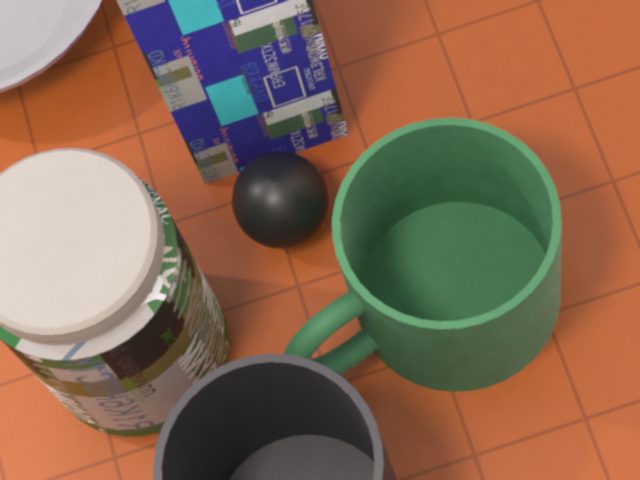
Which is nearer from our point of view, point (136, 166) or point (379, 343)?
point (379, 343)

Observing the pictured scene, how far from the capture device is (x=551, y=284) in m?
0.61

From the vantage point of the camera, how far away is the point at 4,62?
74.2 cm

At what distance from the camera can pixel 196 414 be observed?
585 mm

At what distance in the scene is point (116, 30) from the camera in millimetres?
745

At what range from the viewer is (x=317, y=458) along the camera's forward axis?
2.149 ft

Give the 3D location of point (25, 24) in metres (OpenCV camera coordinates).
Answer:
(-0.132, -0.097, 0.748)

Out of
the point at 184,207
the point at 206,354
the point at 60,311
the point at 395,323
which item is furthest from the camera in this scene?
the point at 184,207

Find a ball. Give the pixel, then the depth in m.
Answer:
(280, 200), 0.662 m

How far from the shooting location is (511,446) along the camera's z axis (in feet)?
2.13

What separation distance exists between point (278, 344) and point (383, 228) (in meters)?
0.06

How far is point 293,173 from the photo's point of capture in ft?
2.18

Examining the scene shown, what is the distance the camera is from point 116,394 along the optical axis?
0.61 metres

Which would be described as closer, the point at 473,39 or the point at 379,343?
the point at 379,343

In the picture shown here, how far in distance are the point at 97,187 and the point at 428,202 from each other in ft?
0.54

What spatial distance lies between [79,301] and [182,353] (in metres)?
0.07

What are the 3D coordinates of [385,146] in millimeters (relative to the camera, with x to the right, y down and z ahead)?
(24, -35, 623)

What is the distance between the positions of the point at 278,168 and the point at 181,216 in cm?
6.2
